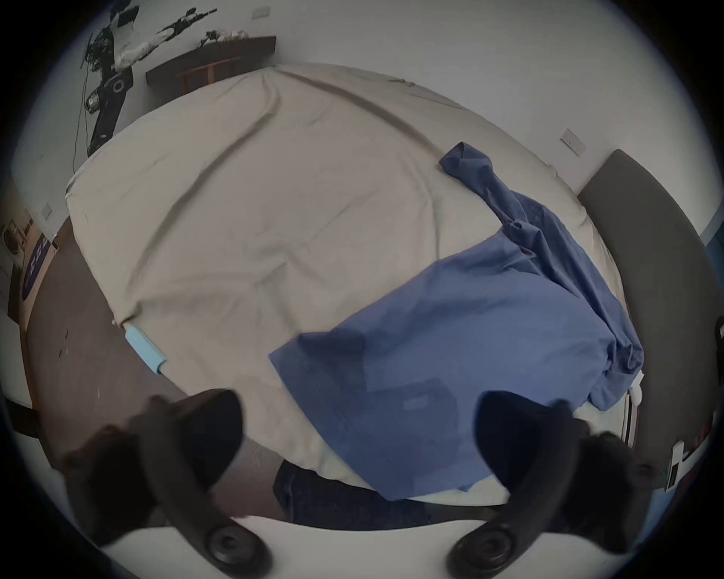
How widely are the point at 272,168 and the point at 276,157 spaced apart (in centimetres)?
2.9

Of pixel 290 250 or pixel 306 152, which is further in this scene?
pixel 306 152

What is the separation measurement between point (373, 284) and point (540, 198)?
0.58 m

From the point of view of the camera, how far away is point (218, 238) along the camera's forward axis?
0.532 ft

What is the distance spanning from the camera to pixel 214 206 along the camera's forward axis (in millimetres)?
175

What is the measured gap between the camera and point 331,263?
178 millimetres

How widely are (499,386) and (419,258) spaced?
0.462 ft

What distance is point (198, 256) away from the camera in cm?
15.0

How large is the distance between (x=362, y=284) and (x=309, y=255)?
2.04 inches

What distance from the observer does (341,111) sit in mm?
343

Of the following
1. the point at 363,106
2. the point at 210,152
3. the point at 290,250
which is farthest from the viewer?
the point at 363,106

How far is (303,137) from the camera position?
262 mm

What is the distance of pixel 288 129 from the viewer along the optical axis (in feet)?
0.88

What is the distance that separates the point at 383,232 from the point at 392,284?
5.7 centimetres

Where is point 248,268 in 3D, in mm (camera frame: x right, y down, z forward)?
(-93, -18, 160)

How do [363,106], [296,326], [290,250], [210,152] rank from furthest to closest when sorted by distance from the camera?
[363,106], [210,152], [290,250], [296,326]

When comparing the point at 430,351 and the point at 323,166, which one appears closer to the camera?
the point at 430,351

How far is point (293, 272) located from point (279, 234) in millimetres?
42

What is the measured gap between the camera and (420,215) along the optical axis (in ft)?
0.74

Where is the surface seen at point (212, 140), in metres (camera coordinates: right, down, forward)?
(-0.235, -0.235, 0.225)

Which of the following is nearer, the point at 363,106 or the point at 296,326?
the point at 296,326

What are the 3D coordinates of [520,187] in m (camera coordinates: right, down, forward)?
(0.387, -0.252, 0.390)

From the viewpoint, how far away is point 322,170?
0.752 ft
